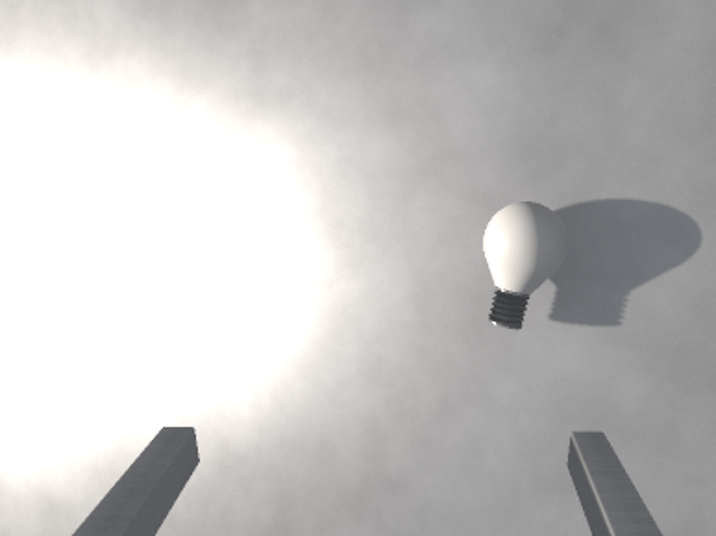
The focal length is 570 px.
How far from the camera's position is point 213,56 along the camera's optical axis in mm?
354

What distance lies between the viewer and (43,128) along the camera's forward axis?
0.422 meters

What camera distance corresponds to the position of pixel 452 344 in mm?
290

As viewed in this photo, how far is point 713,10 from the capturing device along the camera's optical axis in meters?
0.232

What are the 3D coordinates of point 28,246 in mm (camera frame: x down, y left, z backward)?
(-14, 233, -434)

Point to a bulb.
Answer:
(522,257)

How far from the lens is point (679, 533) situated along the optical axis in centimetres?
24.2

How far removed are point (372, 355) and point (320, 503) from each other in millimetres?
96

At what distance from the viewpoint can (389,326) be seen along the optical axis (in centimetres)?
30.6

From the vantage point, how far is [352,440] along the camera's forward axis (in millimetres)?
319

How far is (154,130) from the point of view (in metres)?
0.377

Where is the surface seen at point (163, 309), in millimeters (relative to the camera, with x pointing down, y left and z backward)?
(28, 123, -379)
